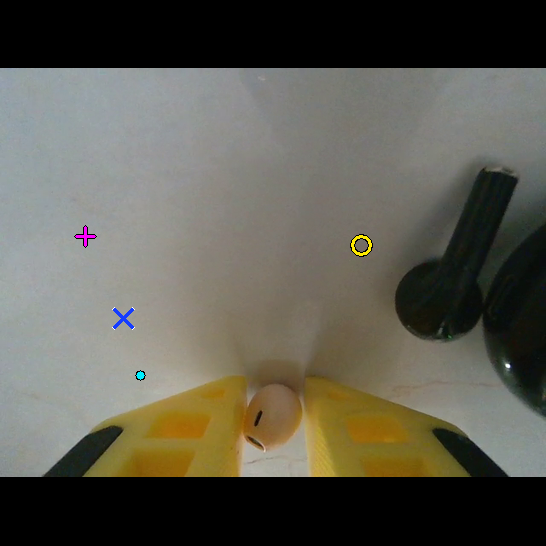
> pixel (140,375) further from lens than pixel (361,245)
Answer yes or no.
yes
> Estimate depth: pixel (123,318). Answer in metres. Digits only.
0.089
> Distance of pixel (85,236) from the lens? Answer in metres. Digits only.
0.077
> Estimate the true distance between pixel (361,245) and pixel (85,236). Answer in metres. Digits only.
0.062
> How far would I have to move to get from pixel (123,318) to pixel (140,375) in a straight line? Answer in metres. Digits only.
0.022
